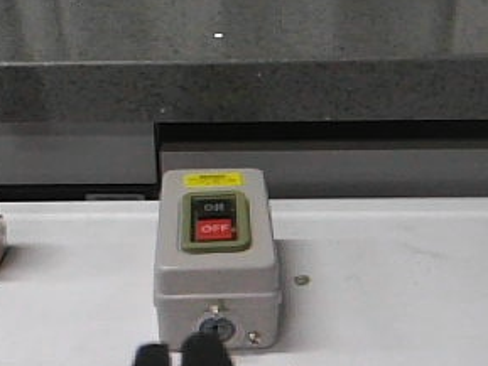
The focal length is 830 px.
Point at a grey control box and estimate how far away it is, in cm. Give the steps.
Location: (216, 255)
Opposite edges: (156, 258), (277, 258)
Apparent size = 277 - 156 = 121 px
True size ≈ 5.6 cm
Distance from the camera = focal length · true size / apparent size = 830 · 5.6 / 121 = 38.4 cm
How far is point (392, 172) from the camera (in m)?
0.523
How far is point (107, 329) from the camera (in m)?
0.418
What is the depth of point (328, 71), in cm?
48.0
